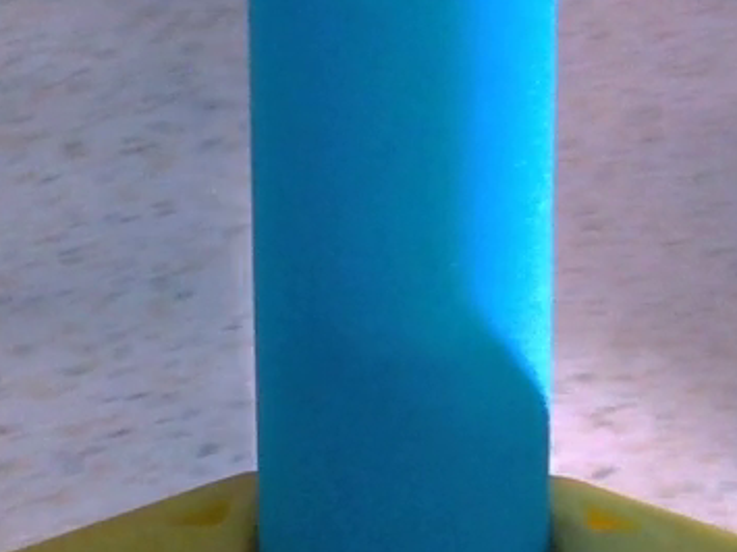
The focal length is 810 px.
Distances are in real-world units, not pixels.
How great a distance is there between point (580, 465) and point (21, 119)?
0.577ft

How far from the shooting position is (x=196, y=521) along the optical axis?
80 mm

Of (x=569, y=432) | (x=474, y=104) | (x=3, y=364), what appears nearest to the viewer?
(x=474, y=104)

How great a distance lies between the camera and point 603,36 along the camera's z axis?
243 millimetres

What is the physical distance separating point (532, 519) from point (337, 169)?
3.8 centimetres

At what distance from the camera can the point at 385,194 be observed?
2.69 inches

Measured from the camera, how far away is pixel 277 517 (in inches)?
2.99

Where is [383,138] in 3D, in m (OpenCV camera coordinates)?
(0.001, -0.012, 0.068)

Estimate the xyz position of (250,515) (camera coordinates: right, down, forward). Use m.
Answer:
(-0.011, 0.023, 0.080)

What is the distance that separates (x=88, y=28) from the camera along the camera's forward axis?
190 mm

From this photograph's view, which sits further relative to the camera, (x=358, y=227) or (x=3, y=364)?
(x=3, y=364)

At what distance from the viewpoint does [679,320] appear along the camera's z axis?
251mm

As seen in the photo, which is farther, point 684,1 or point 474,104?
point 684,1

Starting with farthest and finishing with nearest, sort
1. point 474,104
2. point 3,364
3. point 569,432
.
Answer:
point 569,432 → point 3,364 → point 474,104

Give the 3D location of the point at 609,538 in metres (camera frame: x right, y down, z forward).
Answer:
(0.022, 0.024, 0.075)

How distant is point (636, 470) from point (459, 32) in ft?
0.679

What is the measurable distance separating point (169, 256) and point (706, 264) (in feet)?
0.548

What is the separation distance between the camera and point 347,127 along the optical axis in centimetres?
6.8

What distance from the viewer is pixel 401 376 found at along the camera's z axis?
7.0cm

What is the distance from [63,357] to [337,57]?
0.468 feet

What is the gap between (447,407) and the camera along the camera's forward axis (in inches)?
2.80

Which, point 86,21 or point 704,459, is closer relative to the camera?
point 86,21
